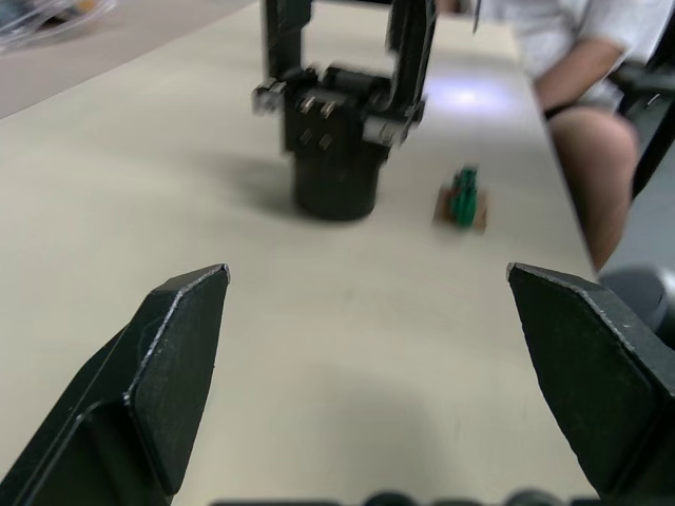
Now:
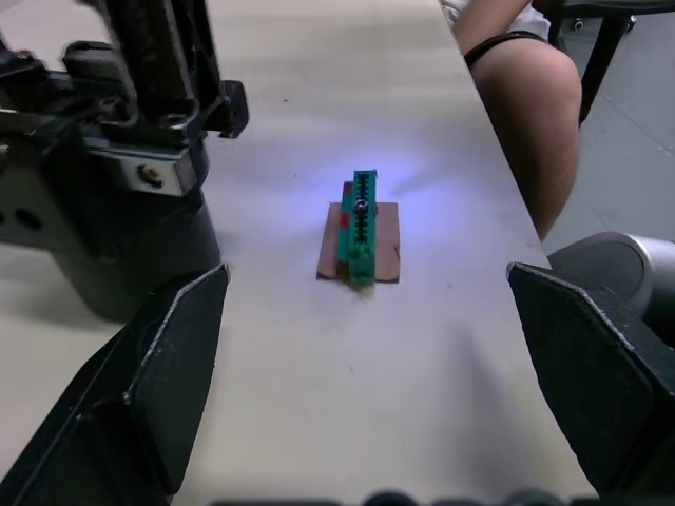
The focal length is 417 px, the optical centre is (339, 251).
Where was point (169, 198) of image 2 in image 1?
[377, 151]
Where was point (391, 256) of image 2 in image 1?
[481, 217]
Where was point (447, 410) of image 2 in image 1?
[509, 292]
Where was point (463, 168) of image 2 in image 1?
[531, 180]
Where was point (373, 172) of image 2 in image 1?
[476, 167]
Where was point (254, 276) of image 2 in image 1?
[394, 215]
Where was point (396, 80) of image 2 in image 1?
[486, 120]
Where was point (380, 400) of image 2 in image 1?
[471, 282]
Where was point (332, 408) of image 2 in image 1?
[443, 281]
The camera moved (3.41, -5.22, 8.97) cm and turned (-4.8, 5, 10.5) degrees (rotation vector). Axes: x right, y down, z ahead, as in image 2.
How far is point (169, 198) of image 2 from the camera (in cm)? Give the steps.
In image 1: (377, 151)
Lens distortion: small
With the camera's turn undone = (377, 151) rotated by (4.8, -5, -10.5) degrees = (319, 112)
Parallax in x = 319 - 169 = 150 px
Pixels from centre = 319 - 339 = -20 px
Depth = (focal length * move right - pixels from centre * move ahead) / parallax = (417 * 3.41 - (-20) * 8.97) / 150 = (1421.97 - (-179.4)) / 150 = 1601.37 / 150 = 10.7 cm
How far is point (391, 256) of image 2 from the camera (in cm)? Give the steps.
In image 1: (481, 217)
Lens distortion: small
With the camera's turn undone = (481, 217) rotated by (4.8, -5, -10.5) degrees = (432, 161)
Parallax in y = 161 - 256 = -95 px
Pixels from centre = 161 - 251 = -90 px
Depth = (focal length * move down - pixels from centre * move ahead) / parallax = (417 * (-5.22) - (-90) * 8.97) / (-95) = (-2176.74 - (-807.3)) / (-95) = -1369.44 / (-95) = 14.4 cm
